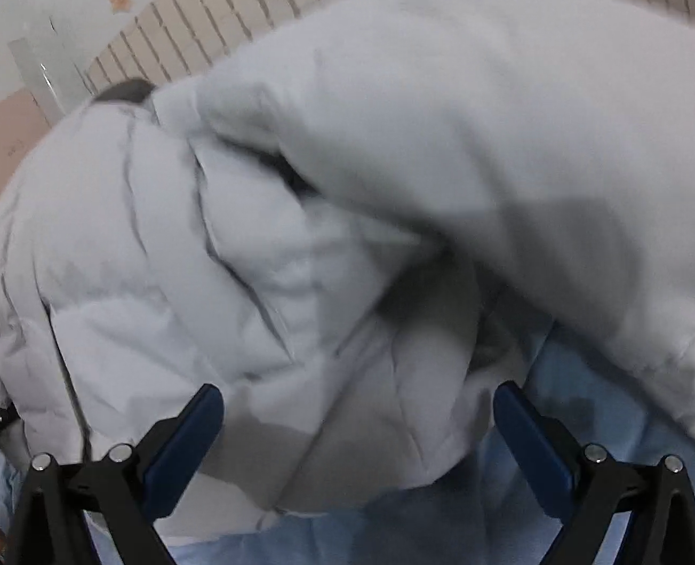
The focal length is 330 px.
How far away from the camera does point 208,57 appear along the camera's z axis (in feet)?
2.792

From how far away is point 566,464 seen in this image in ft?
0.197

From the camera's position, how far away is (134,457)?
0.204 feet

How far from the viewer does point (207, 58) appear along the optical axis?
85.1 cm

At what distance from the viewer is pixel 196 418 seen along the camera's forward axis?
8.8 cm

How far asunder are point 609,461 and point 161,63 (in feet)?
4.480

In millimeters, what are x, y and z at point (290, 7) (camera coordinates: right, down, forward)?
(-177, -828, 730)

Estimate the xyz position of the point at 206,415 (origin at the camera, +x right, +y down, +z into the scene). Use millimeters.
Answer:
(-46, 43, 95)

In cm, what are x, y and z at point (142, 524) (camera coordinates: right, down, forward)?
(-4.0, 4.6, 4.1)

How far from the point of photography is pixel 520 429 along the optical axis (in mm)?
86

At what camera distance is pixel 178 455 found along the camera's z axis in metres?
0.075

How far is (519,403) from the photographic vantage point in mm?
92

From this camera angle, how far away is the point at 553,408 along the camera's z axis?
131 mm
